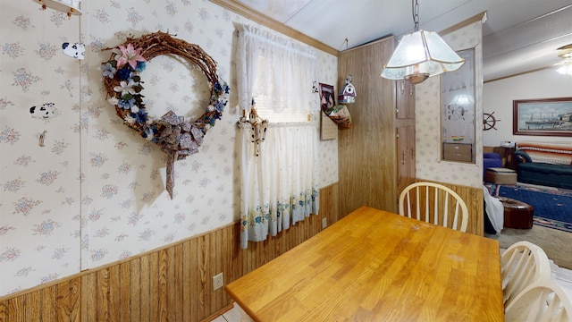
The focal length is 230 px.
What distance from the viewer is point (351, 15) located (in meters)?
2.17

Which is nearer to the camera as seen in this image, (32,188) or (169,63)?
(32,188)

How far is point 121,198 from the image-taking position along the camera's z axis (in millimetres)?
1284

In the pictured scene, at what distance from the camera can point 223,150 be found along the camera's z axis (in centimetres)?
173

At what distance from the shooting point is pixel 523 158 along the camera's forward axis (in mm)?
5371

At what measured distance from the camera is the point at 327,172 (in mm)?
2816

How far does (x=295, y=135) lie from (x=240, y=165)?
70cm

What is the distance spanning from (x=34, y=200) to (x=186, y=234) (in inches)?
30.6

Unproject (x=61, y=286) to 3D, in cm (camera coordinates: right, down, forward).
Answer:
(-112, 63, 113)

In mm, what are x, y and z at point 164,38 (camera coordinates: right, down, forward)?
(-716, -716, 1324)

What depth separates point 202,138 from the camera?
1.46 m

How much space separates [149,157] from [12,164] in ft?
1.76

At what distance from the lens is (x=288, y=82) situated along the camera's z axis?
6.95ft

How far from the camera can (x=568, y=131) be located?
5.14m

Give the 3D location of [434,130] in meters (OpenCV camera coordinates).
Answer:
(1.69, -0.35, 2.56)

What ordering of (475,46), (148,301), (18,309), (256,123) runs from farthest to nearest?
1. (475,46)
2. (256,123)
3. (148,301)
4. (18,309)

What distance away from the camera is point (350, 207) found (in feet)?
9.50

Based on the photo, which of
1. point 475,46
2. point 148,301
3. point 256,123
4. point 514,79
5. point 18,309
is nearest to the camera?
point 18,309

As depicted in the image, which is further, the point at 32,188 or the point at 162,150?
the point at 162,150

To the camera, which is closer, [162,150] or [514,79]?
[162,150]

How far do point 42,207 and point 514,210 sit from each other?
14.9ft

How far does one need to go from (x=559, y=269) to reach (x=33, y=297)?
13.5ft
